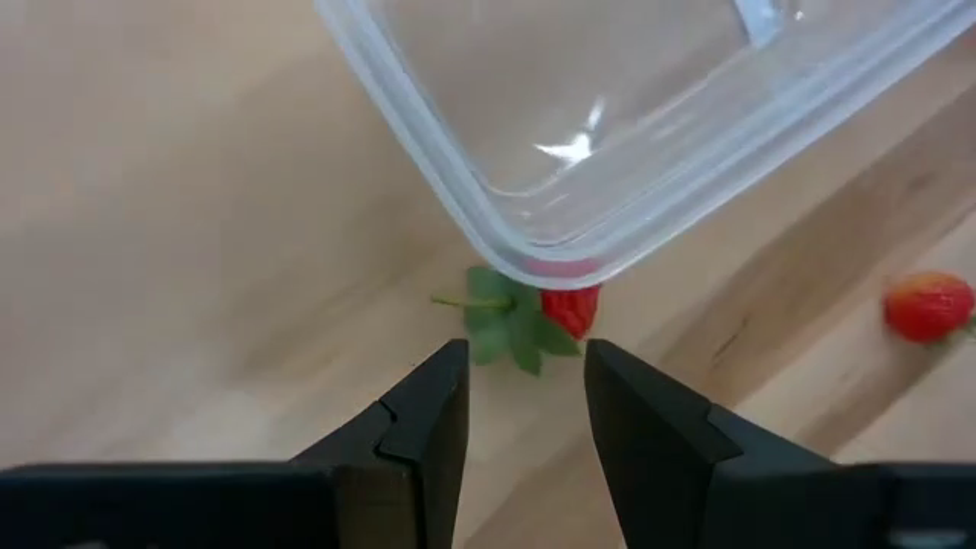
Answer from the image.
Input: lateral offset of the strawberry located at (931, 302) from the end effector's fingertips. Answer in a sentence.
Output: The side offset from the fingertips to the strawberry located at (931, 302) works out to 15.0 centimeters right.
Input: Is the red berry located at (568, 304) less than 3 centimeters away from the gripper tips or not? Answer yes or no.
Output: no
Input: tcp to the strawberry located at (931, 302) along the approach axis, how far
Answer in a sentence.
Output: The fingertips would draw level with the strawberry located at (931, 302) after a forward move of 6.8 centimeters.
